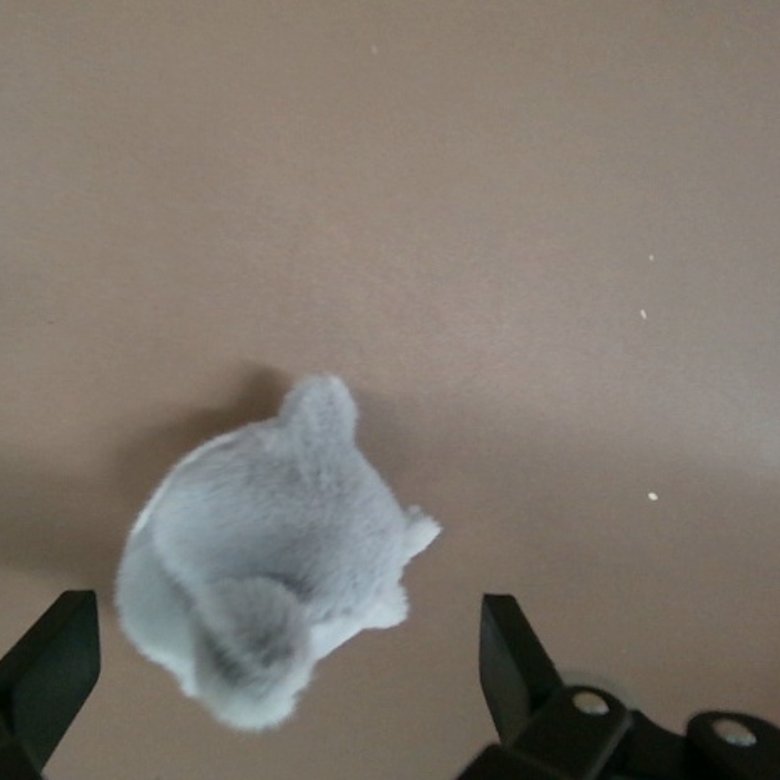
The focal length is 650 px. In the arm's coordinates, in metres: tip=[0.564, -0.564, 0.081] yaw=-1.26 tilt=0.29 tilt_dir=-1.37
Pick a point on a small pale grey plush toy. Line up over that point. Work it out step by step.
Small pale grey plush toy: pixel (268, 554)
Going straight down, the gripper lands at: (289, 630)
Error right in the image ≈ 0.000 m
Error up in the image ≈ 0.012 m
Image right, in the arm's axes = (cos(yaw), sin(yaw)) = (cos(-1.26), sin(-1.26)) = (0.306, -0.952)
Image up, in the arm's axes = (-sin(yaw), cos(yaw)) = (0.952, 0.306)
Move = error right · image right + error up · image up = 0.000 · (0.306, -0.952) + 0.012 · (0.952, 0.306) = (0.011, 0.004) m
Goal = tip + move = (0.564, -0.564) + (0.011, 0.004) = (0.575, -0.560) m
Distance to move = √(0.011² + 0.004²) = 0.012 m
Already lined up (within 0.02 m)? 0.012 < 0.02, so yes
